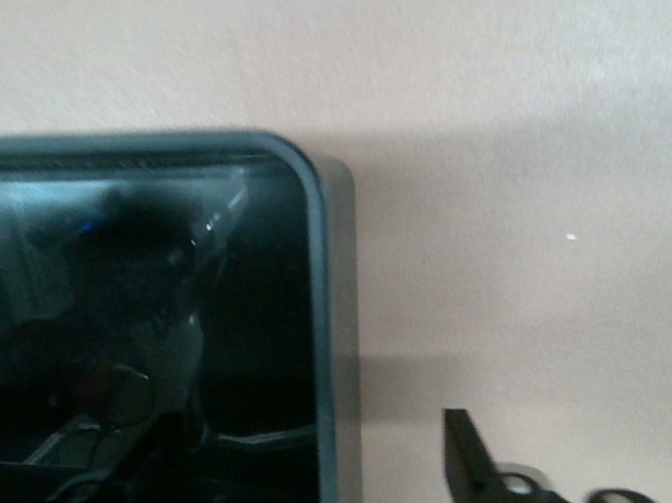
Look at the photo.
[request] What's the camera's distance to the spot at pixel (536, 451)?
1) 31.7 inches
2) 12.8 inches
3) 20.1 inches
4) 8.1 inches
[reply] 4
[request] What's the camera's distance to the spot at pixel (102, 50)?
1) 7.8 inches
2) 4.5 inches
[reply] 1
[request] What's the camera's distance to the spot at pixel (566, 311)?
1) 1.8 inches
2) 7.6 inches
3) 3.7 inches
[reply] 2
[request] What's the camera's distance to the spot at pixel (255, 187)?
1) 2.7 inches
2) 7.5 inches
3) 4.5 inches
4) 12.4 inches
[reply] 2
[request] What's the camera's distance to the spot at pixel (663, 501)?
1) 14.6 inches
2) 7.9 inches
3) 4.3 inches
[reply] 2
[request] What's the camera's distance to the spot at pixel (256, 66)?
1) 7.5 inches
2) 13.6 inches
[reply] 1
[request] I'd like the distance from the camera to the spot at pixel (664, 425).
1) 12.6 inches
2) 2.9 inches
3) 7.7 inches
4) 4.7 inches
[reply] 3
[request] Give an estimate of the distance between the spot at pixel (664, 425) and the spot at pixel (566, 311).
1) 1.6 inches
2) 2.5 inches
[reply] 2
